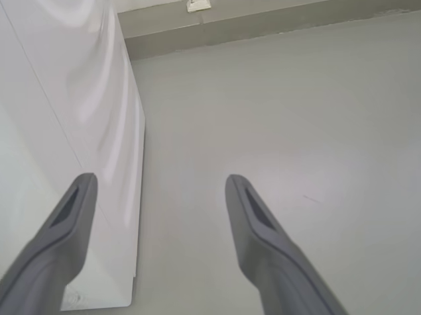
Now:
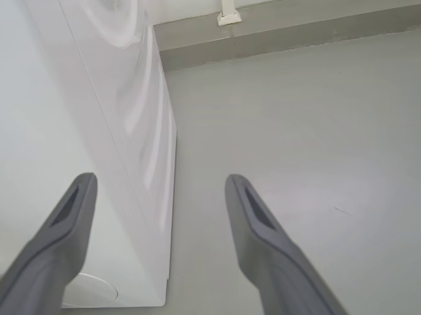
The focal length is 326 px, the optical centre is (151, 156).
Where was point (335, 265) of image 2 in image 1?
[306, 256]
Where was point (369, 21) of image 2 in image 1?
[337, 8]
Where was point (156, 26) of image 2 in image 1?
[121, 14]
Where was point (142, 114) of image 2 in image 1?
[102, 101]
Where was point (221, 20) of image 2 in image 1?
[190, 6]
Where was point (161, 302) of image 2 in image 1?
[127, 301]
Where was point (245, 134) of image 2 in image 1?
[215, 123]
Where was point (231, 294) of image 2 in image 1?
[200, 290]
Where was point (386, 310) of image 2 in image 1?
[357, 301]
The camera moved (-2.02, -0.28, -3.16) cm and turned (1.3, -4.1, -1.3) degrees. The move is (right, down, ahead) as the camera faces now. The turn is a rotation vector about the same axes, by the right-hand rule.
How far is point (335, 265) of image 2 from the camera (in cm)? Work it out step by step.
Same point in image 1: (306, 256)
Lens distortion: small
With the camera's turn undone = (306, 256) rotated by (-1.3, 4.1, 1.3) degrees = (334, 272)
Parallax in y = 272 − 265 = 7 px, too small to triangulate
Estimated depth ≈ 46.2 cm
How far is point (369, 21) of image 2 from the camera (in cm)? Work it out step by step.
Same point in image 1: (337, 8)
Lens distortion: small
With the camera's turn undone = (337, 8) rotated by (-1.3, 4.1, 1.3) degrees = (371, 15)
Parallax in y = 15 − 21 = -6 px, too small to triangulate
Estimated depth ≈ 90.4 cm
